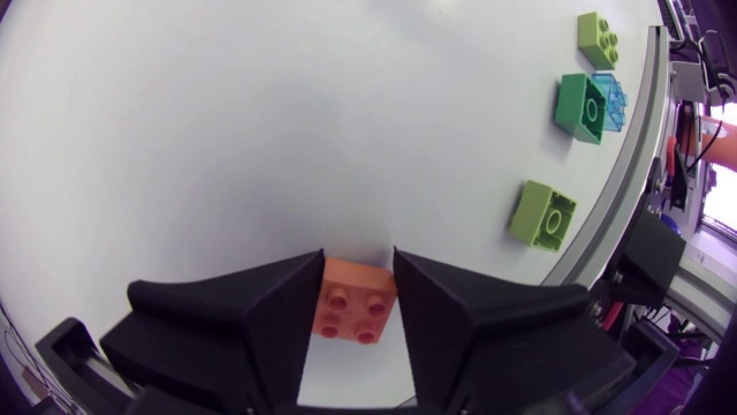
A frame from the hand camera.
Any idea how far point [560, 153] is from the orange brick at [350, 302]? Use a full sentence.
distance from point [560, 153] to the orange brick at [350, 302] is roughly 148 mm
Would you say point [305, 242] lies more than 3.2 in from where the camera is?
yes
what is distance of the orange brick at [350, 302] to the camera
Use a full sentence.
The orange brick at [350, 302] sits 96 mm from the camera.
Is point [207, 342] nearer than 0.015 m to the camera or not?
no
